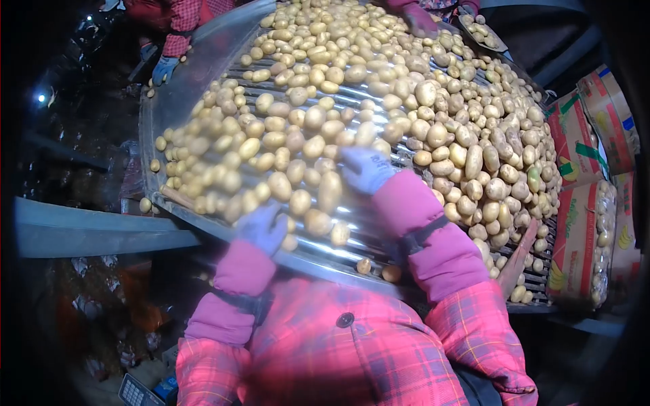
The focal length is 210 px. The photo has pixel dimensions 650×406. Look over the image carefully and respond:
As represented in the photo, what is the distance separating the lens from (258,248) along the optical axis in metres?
0.346

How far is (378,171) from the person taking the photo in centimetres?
33.0

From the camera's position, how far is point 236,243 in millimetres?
342

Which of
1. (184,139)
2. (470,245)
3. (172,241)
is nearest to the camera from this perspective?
(470,245)

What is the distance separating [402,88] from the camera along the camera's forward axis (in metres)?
0.431

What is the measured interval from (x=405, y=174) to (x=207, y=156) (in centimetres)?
44.5

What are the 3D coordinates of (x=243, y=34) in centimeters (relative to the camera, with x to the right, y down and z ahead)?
(-32.8, -61.6, 52.7)

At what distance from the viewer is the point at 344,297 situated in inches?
9.06

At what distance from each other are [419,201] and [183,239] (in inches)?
21.01

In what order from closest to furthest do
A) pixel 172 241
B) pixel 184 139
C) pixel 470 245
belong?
pixel 470 245 < pixel 172 241 < pixel 184 139

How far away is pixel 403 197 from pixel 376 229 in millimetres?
149

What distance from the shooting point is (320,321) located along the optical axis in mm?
202

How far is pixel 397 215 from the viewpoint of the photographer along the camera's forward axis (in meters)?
0.292

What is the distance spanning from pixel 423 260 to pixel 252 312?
291 millimetres

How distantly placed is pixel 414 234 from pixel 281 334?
0.228 meters

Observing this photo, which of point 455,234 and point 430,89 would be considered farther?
point 430,89

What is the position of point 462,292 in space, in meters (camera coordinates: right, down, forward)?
(0.168, 0.118, 0.214)

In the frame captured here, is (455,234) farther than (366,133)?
No

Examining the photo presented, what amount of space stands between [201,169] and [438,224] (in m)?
0.519

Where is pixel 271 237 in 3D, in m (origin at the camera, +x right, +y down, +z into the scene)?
(-0.113, 0.065, 0.368)

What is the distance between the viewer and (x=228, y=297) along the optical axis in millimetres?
281

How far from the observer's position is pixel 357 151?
37.7cm
